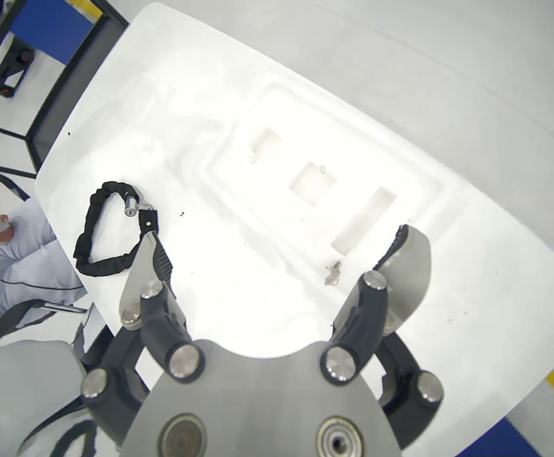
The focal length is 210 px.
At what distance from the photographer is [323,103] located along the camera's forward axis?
0.919 ft

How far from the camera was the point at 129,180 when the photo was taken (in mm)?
422

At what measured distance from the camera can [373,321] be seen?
70 mm

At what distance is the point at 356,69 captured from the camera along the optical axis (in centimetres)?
88.8

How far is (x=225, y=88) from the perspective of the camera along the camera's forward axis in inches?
14.57

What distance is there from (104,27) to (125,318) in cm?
136.5

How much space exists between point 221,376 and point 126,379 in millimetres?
44

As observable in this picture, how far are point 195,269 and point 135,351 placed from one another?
292mm

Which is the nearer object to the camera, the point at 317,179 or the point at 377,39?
the point at 317,179

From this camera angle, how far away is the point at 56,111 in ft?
2.810

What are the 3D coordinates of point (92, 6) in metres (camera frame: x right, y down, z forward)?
(-1.552, -1.855, 1.570)

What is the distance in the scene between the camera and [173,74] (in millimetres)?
410

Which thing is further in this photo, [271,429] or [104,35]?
[104,35]

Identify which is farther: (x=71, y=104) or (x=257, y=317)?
(x=71, y=104)

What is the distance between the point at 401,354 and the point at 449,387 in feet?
0.940

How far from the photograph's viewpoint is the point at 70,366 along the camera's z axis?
1.370 feet

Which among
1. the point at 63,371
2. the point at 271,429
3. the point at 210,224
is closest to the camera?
the point at 271,429

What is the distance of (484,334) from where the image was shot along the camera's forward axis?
228 millimetres

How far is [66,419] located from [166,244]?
0.430 metres

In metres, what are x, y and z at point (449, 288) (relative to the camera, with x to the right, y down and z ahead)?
(0.226, 0.089, 0.246)

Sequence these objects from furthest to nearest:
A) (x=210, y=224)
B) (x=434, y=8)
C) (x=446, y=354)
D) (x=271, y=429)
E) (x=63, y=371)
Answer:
(x=434, y=8)
(x=63, y=371)
(x=210, y=224)
(x=446, y=354)
(x=271, y=429)

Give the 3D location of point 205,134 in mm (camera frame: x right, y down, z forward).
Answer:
(-119, -153, 376)

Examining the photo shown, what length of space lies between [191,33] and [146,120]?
20.1 cm
